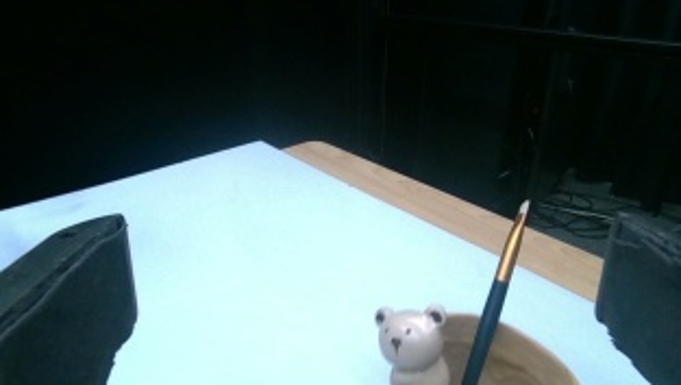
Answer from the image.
What's the distance from my viewpoint to point (464, 368) in inches? Reply in plain English.
Answer:
Roughly 9.8 inches from the viewpoint.
Please tell me the depth of point (388, 188) as seen from the camera. Report lengths in inches. Reply in plain English.
Answer:
Approximately 23.2 inches.
Length of the straight line joining point (264, 81) and point (388, 188) in inches? Reply in plain English.
Answer:
Roughly 33.8 inches.
Is point (492, 233) at a shallower depth than point (264, 81)? True or false?
Answer:
True
Can you tell how far point (479, 142) is from the camera in inches? Reply in plain English.
Answer:
Its depth is about 64.2 inches.
How far from the camera would you say point (494, 355) is in inches? Reply in plain English.
Answer:
Estimated at 9.5 inches.
At what distance from the camera does point (466, 33) appear in inches? Reply in plain English.
Answer:
Roughly 48.3 inches from the viewpoint.
How far would I have to move to get from point (479, 142) to point (466, 33) in a straight line in inches? Reply in plain English.
Answer:
About 19.3 inches, straight-line.
